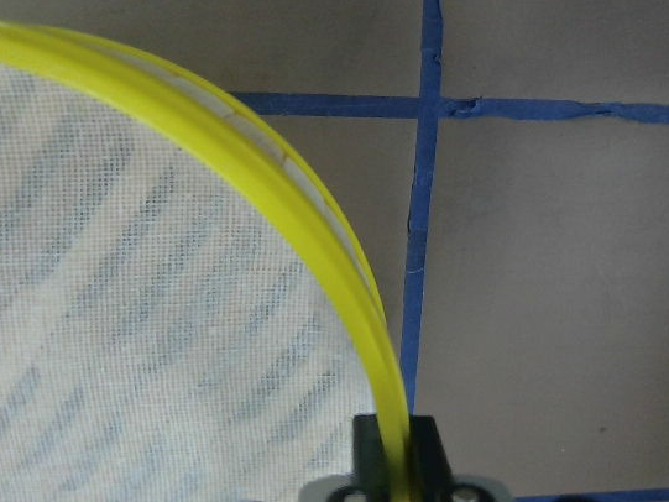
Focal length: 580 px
Q1. How far is the top steamer tray at pixel 311,214 away from point 178,121 (mm)? A rough figure will do.
A1. ~33mm

Q2. how far away is point 48,374 from point 202,134
Report lengths in mm. A rough figure will do.
A2. ~123mm

Q3. Looking at this photo, what's the depth of the top steamer tray at pixel 311,214 (mm)? A rough figure will do.
A3. ~124mm

Q4. distance from camera to point 48,374 (mm)? A rough figure will do.
A4. ~195mm

Q5. distance point 11,371 and point 121,8
Report lengths in mm. A rough figure will do.
A5. ~157mm

Q6. Report the depth value at point 231,197. Report lengths in mm. A rough figure will do.
A6. ~165mm

